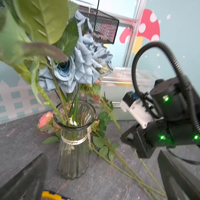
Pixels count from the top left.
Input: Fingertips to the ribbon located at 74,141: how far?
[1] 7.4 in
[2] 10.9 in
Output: [1]
